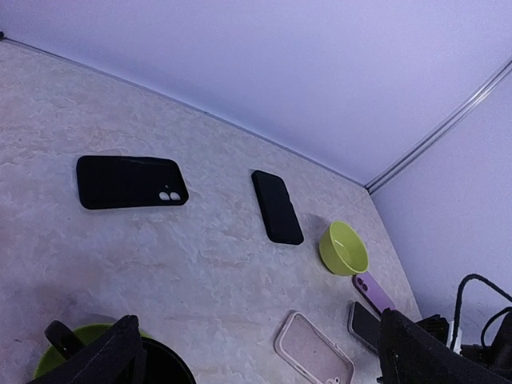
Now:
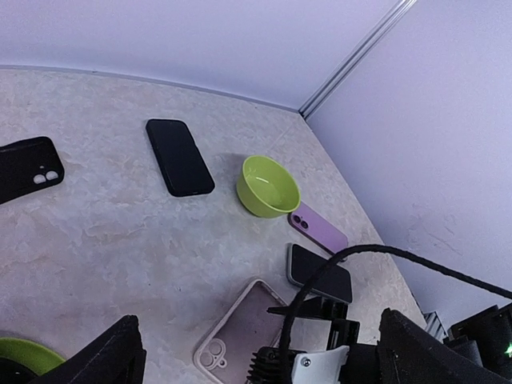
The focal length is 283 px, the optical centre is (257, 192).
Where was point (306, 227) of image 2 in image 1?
[365, 289]
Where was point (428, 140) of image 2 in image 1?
[476, 229]
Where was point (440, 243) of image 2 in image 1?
[471, 324]
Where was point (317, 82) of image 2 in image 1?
[386, 163]
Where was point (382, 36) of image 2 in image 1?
[449, 129]
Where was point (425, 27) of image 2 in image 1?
[487, 125]
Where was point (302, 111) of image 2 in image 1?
[367, 187]
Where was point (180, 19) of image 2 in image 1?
[291, 87]
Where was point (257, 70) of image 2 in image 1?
[341, 144]
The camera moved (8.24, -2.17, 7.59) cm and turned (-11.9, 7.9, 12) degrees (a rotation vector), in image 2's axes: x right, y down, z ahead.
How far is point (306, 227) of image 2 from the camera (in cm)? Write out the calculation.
In image 1: (365, 289)
Lens distortion: too large to triangulate
Estimated depth ≈ 50.6 cm
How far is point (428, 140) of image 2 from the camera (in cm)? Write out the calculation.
In image 1: (476, 229)
Lens distortion: too large to triangulate
Estimated depth ≈ 63.6 cm
